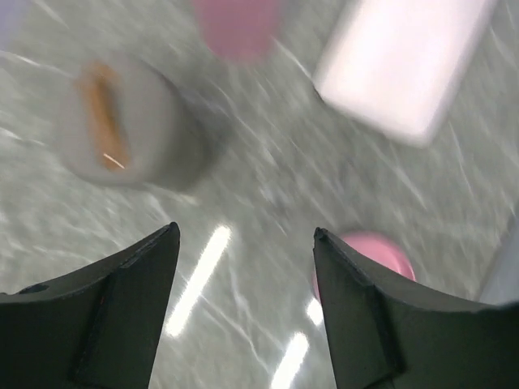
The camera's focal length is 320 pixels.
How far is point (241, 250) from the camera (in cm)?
39.7
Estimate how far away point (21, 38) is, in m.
0.42
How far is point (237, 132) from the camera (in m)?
0.41
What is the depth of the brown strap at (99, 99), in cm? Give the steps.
Actual span ≈ 8.2 cm
Edge pixels: (94, 62), (109, 168)
Span in the image = √((109 - 94)² + (168 - 62)²) = 107 px
Distance = focal length × actual span / span in the image = 320 × 8.2 / 107 = 24.5 cm
